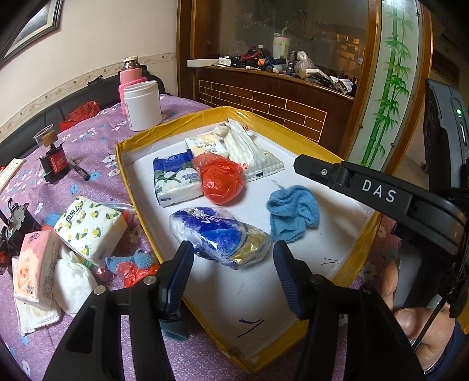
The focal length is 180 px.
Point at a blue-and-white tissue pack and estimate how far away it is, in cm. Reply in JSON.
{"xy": [220, 237], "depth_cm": 13.2}
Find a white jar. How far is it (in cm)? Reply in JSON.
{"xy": [144, 105], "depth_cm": 31.9}
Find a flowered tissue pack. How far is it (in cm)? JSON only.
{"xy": [176, 182], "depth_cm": 18.9}
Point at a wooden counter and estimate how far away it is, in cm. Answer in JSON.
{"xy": [278, 97], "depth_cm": 77.5}
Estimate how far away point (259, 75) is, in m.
0.77
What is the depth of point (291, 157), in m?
0.27
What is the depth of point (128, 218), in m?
0.17
